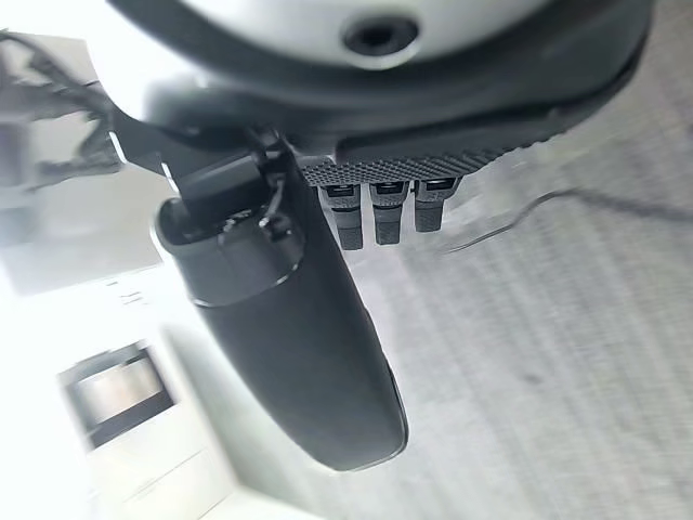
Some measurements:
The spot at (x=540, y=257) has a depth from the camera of 60.0 centimetres.
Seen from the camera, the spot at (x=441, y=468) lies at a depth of 94.6 centimetres.
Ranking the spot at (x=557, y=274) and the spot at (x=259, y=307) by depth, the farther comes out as the spot at (x=557, y=274).
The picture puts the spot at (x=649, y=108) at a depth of 44.3 centimetres.
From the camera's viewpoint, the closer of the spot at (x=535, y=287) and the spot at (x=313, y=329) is the spot at (x=313, y=329).
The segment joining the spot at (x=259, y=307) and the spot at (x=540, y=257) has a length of 65.5 centimetres.
